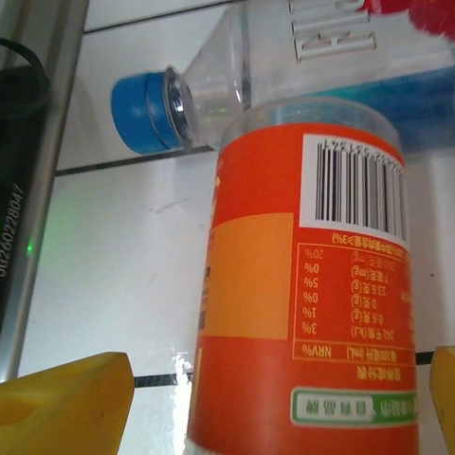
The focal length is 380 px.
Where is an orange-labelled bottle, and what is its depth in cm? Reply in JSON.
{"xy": [300, 314], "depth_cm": 7.8}
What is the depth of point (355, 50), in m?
0.112
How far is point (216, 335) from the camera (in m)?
0.085
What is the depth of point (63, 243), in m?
0.167
